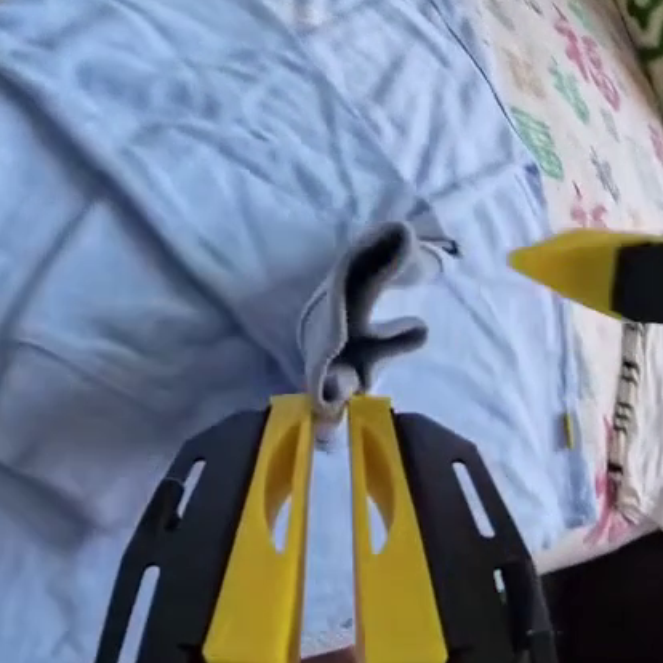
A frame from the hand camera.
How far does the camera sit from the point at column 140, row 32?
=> ~254 mm
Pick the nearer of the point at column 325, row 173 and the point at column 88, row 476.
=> the point at column 88, row 476
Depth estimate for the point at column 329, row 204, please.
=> ~298 mm
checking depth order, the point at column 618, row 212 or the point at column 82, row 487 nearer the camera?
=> the point at column 82, row 487
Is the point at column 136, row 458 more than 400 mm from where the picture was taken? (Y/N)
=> N
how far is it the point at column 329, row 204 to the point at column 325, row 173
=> ~23 mm
